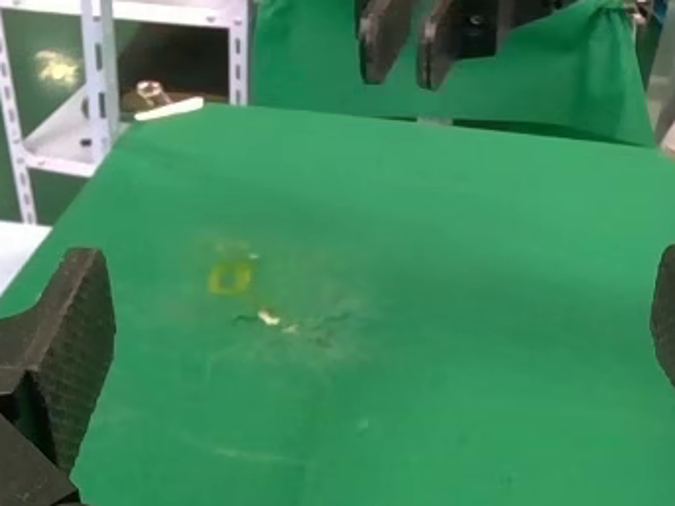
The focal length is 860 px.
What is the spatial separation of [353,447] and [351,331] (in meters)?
0.105

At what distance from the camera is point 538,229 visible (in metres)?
0.725

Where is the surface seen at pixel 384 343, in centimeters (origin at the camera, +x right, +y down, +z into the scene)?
(3.2, 6.2, 59.9)

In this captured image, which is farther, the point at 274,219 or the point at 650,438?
the point at 274,219

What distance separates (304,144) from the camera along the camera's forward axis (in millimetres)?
815

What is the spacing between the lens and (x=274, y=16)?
4.213ft

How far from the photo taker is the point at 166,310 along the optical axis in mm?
611

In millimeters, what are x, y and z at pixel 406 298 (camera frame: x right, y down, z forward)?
(51, 33, 640)

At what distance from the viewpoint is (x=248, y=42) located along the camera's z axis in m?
1.390

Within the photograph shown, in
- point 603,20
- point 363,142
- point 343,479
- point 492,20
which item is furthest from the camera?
point 603,20

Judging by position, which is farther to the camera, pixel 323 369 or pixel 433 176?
pixel 433 176

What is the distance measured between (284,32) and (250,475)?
3.033ft

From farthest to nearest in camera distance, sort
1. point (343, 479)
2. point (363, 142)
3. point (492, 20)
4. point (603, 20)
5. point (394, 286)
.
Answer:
point (603, 20)
point (363, 142)
point (394, 286)
point (343, 479)
point (492, 20)

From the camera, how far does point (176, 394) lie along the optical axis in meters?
0.547

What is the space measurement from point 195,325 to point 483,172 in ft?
1.080

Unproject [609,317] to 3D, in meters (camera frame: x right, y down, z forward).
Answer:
(0.200, 0.047, 0.637)

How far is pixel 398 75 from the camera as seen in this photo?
1.329 metres

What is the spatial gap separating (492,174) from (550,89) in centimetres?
58.5

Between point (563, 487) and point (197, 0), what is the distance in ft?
3.725

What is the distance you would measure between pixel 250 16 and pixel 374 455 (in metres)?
1.007

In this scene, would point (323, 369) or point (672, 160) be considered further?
point (672, 160)

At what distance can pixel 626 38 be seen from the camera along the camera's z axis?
1266 millimetres

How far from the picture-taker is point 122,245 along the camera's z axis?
671 millimetres
